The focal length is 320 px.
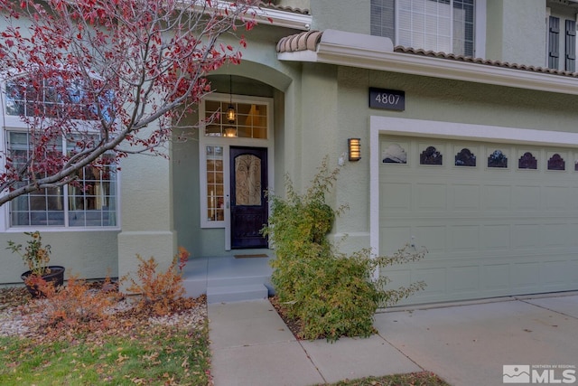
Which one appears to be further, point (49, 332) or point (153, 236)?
point (153, 236)

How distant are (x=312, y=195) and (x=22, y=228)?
519 cm

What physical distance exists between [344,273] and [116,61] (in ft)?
11.7

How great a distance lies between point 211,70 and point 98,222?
4.08m

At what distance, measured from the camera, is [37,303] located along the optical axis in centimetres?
460

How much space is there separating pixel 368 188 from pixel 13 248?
19.3ft

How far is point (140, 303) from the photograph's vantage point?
4613 millimetres

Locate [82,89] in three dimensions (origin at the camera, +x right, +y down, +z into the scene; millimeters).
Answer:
(-2453, -1235, 3762)

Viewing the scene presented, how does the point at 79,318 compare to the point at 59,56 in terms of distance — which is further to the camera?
the point at 79,318

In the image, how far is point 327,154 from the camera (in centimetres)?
495

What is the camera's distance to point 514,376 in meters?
3.20

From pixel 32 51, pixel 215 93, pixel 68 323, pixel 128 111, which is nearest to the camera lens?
pixel 32 51

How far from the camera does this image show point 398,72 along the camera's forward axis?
4.87 metres

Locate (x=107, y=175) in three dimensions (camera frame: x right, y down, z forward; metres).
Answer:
(-3.31, -0.31, 5.76)

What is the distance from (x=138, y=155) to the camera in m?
5.07

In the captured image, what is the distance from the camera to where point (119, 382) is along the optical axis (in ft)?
9.66

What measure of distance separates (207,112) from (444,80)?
4760mm

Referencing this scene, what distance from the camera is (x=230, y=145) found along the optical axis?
715 cm

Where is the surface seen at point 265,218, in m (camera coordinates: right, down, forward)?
(-0.56, 0.59, 7.43)

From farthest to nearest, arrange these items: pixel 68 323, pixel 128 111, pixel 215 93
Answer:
1. pixel 215 93
2. pixel 128 111
3. pixel 68 323

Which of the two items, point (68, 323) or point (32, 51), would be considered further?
point (68, 323)

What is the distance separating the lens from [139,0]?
311cm

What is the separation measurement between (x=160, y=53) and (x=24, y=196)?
4550 mm
